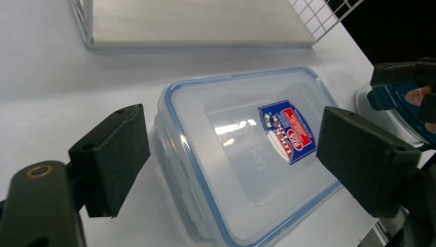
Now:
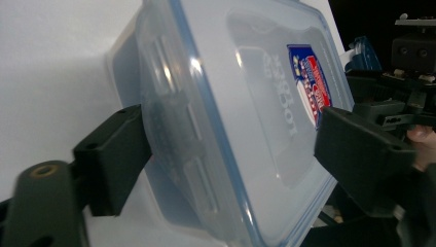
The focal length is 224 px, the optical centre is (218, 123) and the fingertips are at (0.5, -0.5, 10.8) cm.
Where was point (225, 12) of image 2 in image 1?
[203, 103]
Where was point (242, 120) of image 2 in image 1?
[215, 165]
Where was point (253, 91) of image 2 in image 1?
[225, 146]
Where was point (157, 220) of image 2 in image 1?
[185, 239]
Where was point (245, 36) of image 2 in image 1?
[219, 113]
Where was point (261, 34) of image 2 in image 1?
[234, 107]
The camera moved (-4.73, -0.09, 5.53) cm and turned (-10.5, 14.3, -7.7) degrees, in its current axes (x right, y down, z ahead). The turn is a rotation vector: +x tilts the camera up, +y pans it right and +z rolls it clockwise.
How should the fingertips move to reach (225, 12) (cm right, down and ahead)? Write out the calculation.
Same point in image 1: (203, 103)
Lens distortion: small
With the camera's turn undone = (203, 103) rotated by (10.5, -14.3, 7.7) degrees = (149, 52)
Parallax in x = 149 - 225 = -76 px
Pixels from centre = 149 - 218 = -69 px
Depth = (focal length * move right - pixels from centre * move ahead) / parallax = (224 * (-4.73) - (-69) * 5.53) / (-76) = (-1059.52 - (-381.57)) / (-76) = -677.95 / (-76) = 8.9 cm
Right of the camera = (x - centre x) * depth / focal length = (225 - 218) * 8.9 / 224 = 0.3 cm
Down from the camera = (y - centre y) * depth / focal length = (12 - 123) * 8.9 / 224 = -4.4 cm
Offset = (right, down, depth) - fingertips = (0.3, -4.4, 8.9) - (0.5, -0.5, 10.8) = (-0.2, -3.9, -1.9) cm
Would the fingertips close on that exact spot? no
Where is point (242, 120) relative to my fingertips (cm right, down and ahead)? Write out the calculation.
Same point in image 1: (215, 165)
Lens distortion: small
With the camera's turn undone = (215, 165) rotated by (10.5, -14.3, 7.7) degrees = (155, 120)
Parallax in x = 155 - 242 = -87 px
Pixels from centre = 155 - 218 = -63 px
Depth = (focal length * move right - pixels from centre * move ahead) / parallax = (224 * (-4.73) - (-63) * 5.53) / (-87) = (-1059.52 - (-348.39)) / (-87) = -711.13 / (-87) = 8.2 cm
Right of the camera = (x - centre x) * depth / focal length = (242 - 218) * 8.2 / 224 = 0.9 cm
Down from the camera = (y - centre y) * depth / focal length = (120 - 123) * 8.2 / 224 = -0.1 cm
Offset = (right, down, depth) - fingertips = (0.9, -0.1, 8.2) - (0.5, -0.5, 10.8) = (0.4, 0.4, -2.6) cm
Would the fingertips close on that exact spot? maybe
